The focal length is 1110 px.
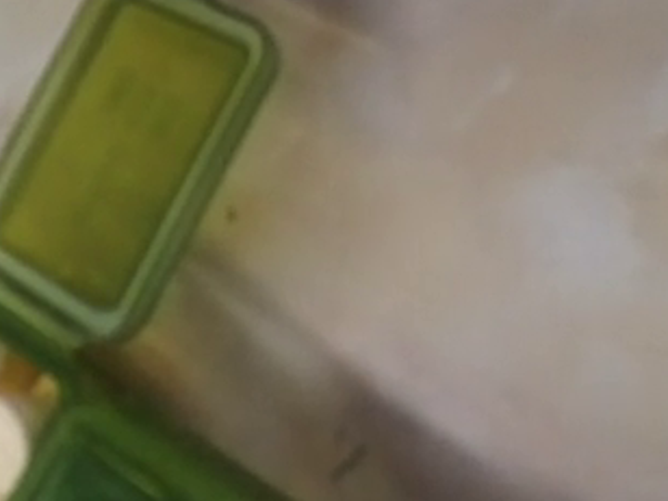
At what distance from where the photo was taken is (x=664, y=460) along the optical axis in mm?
114

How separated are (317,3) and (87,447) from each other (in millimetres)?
70

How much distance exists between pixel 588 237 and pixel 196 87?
0.048 metres

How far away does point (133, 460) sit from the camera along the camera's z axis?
0.359 feet

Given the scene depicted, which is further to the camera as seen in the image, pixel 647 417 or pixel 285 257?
pixel 285 257

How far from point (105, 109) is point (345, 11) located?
3.7cm

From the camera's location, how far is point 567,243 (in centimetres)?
12.5

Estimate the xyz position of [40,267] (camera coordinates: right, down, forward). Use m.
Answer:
(-0.034, 0.002, 0.128)

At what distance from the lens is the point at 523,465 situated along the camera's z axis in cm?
12.0

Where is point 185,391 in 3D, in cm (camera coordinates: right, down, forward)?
(-1.9, 1.8, 13.9)

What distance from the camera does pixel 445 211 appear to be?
0.436 ft

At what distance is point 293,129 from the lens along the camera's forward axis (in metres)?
0.145

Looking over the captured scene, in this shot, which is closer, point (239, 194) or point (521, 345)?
point (521, 345)

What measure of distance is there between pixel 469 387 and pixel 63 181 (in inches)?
2.10

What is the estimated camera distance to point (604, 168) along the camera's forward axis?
12.6cm

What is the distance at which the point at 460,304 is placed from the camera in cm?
12.8

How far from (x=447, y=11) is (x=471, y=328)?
0.043 metres

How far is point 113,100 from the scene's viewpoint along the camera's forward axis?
5.10 inches

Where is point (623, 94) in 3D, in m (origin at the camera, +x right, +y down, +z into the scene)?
(0.035, -0.018, 0.128)

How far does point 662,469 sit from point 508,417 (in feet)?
0.059
